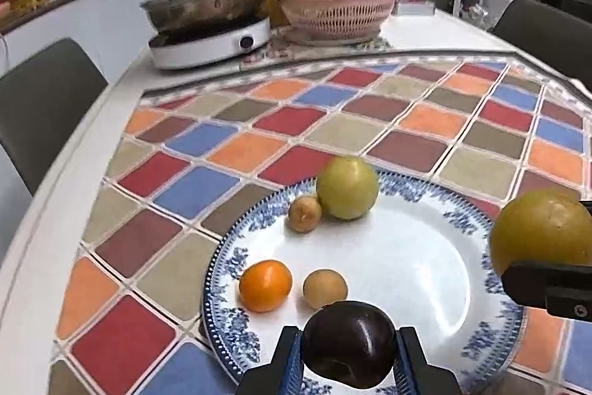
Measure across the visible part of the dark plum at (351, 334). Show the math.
Actual size ≈ 2.6 cm
Opposite edges: (337, 381), (362, 302)
Size in the image = sqrt((362 - 337)^2 + (381 - 302)^2) = 83 px
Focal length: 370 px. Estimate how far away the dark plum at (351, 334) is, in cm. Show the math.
Distance from the camera = focal length * actual size / size in the image = 370 * 2.6 / 83 = 11.6 cm
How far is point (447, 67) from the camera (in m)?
0.553
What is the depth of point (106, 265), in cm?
26.8
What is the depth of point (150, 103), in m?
0.499
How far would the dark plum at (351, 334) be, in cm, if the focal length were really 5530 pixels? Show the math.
Distance from the camera = focal length * actual size / size in the image = 5530 * 2.6 / 83 = 173.2 cm
